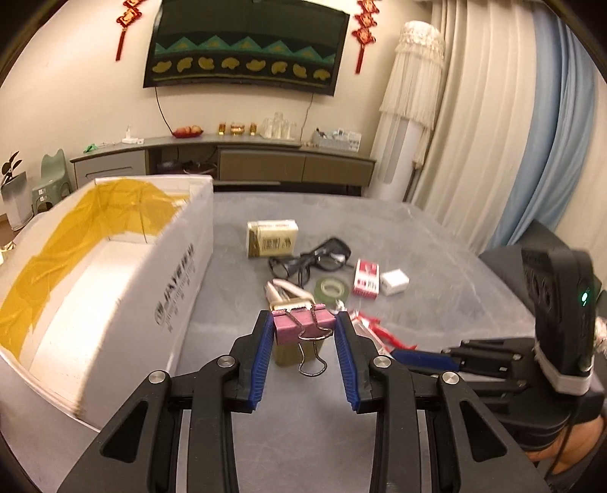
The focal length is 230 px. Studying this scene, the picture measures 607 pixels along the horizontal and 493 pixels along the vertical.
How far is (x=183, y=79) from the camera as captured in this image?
106.5 cm

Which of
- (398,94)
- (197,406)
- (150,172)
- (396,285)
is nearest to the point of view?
(197,406)

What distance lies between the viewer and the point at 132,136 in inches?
47.91

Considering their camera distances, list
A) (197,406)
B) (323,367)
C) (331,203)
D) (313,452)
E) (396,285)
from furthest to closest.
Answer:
(331,203), (396,285), (323,367), (313,452), (197,406)

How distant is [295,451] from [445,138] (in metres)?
2.126

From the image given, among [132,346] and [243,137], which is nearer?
[132,346]

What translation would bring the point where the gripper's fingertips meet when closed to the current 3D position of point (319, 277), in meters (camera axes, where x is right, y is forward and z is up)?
(0.025, 0.219, 0.004)

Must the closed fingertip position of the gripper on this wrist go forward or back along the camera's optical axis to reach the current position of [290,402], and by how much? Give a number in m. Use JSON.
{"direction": "forward", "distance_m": 0.059}

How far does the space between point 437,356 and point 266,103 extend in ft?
6.077

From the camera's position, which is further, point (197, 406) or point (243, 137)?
point (243, 137)

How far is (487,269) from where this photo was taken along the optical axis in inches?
18.86

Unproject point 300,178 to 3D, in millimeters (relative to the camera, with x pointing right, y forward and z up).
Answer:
(-22, 1570, 553)

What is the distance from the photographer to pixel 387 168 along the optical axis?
5.591 ft

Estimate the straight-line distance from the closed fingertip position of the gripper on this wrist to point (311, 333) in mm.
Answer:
13

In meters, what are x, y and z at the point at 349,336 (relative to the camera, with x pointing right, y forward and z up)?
(0.020, 0.095, -0.034)

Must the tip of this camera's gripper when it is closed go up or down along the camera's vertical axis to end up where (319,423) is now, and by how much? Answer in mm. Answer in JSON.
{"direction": "down", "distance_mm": 118}

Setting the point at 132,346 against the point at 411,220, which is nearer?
the point at 132,346

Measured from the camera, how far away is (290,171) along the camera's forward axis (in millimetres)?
1514

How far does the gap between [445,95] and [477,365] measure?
2.086 meters

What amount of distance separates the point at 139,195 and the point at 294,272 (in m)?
0.266

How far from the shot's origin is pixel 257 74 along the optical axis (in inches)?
48.13

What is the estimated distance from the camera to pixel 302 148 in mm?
1489

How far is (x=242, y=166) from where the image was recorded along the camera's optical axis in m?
1.384

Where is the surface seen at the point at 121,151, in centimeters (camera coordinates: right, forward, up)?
(-113.4, 101.3, 66.3)

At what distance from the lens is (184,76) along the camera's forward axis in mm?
1047

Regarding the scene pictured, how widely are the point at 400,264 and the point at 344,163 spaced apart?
4.528 ft

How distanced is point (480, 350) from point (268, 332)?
0.171 m
